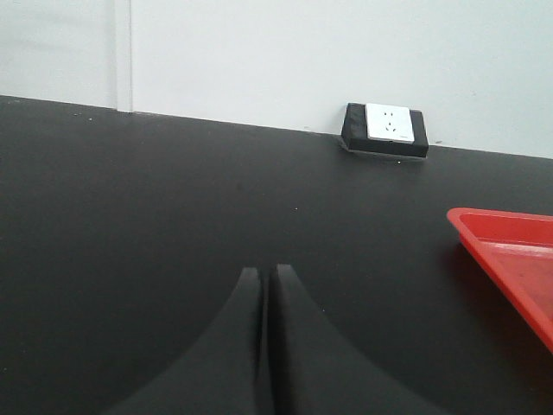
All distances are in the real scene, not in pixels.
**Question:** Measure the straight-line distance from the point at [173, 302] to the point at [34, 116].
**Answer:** 565 millimetres.

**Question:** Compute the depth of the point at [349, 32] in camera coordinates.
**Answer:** 801 millimetres.

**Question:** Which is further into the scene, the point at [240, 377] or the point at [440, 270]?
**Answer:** The point at [440, 270].

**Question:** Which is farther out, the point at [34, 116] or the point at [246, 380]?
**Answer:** The point at [34, 116].

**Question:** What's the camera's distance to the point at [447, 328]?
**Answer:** 375 millimetres.

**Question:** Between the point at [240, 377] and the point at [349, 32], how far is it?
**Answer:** 817 millimetres.

